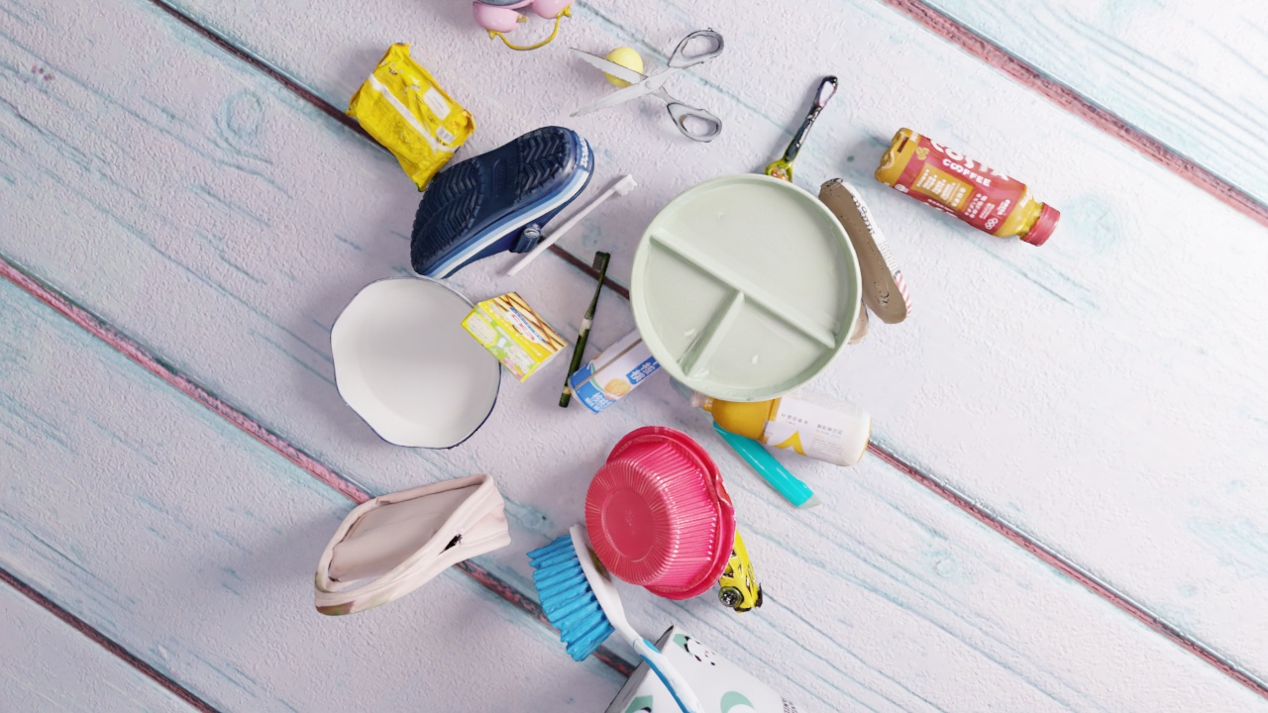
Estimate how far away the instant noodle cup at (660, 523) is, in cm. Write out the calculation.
Opposite edges: (662, 426), (662, 597)
Real size across the line of sight ≈ 18.4 cm
Size in the image = 597 - 426 = 171 px
Focal length ≈ 910 px
Depth = focal length × real size / size in the image = 910 × 18.4 / 171 = 97.9 cm
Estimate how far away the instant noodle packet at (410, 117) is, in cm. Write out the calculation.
Opposite edges: (369, 74), (448, 161)
Real size across the line of sight ≈ 12.8 cm
Size in the image = √((448 - 369)² + (161 - 74)²) = 118 px
Depth = focal length × real size / size in the image = 910 × 12.8 / 118 = 98.7 cm
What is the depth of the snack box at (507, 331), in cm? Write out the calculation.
Opposite edges: (480, 301), (545, 365)
Real size across the line of sight ≈ 9.7 cm
Size in the image = √((545 - 480)² + (365 - 301)²) = 91 px
Depth = focal length × real size / size in the image = 910 × 9.7 / 91 = 97.0 cm
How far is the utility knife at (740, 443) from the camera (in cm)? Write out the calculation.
Opposite edges: (669, 380), (813, 506)
Real size across the line of sight ≈ 21.3 cm
Size in the image = √((813 - 669)² + (506 - 380)²) = 191 px
Depth = focal length × real size / size in the image = 910 × 21.3 / 191 = 101.5 cm
